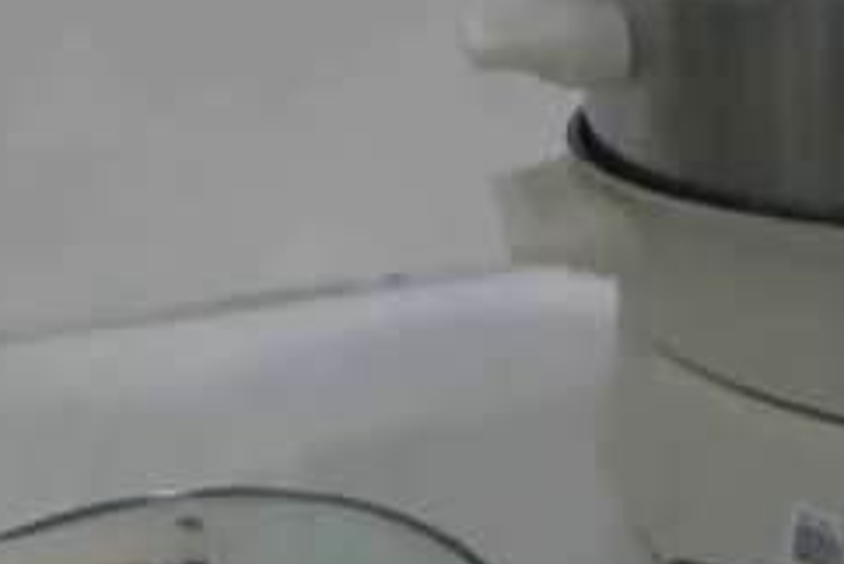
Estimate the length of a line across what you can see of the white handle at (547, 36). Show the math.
True size ~ 4.9 cm
Opposite edges: (464, 36), (628, 36)
Apparent size = 628 - 464 = 164 px
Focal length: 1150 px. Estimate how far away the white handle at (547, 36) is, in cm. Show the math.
Depth = focal length * true size / apparent size = 1150 * 4.9 / 164 = 34.4 cm
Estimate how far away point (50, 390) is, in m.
0.63
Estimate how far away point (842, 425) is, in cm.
30.6
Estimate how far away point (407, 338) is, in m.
0.63
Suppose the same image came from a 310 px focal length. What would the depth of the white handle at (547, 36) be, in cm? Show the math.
Depth = focal length * true size / apparent size = 310 * 4.9 / 164 = 9.3 cm
